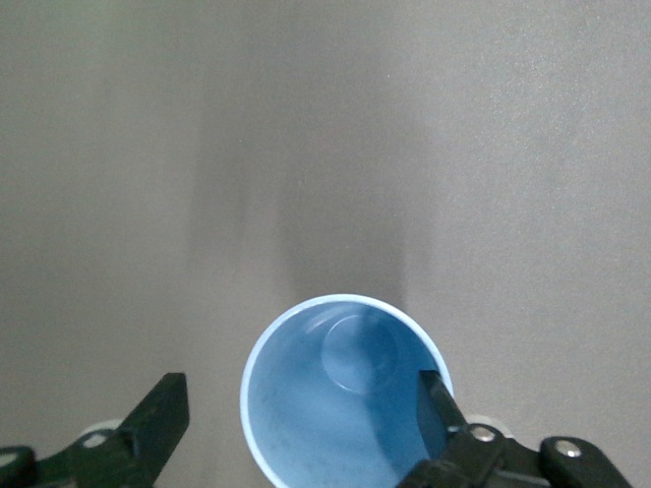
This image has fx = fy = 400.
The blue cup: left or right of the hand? Right
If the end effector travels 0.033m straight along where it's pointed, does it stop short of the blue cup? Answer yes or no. Yes
